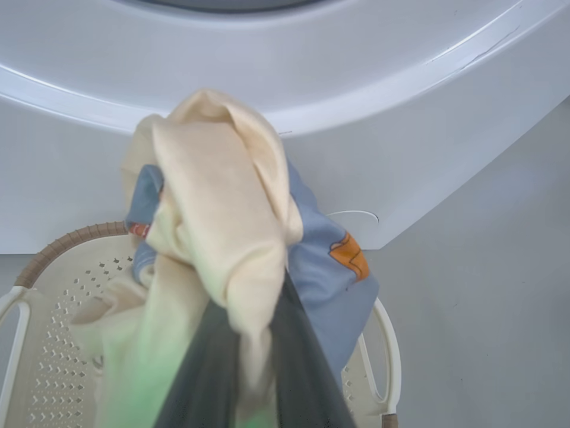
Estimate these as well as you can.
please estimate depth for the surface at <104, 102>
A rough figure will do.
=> 180 mm
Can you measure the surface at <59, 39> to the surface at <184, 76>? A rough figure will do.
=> 70 mm
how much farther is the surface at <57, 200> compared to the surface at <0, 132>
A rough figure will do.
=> 67 mm
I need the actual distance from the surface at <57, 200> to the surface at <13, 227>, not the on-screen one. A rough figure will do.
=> 73 mm
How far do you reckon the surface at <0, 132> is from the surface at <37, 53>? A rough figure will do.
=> 61 mm
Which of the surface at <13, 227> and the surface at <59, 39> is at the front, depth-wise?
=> The surface at <59, 39>
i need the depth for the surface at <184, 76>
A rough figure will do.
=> 180 mm
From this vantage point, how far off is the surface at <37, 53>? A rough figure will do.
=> 148 mm
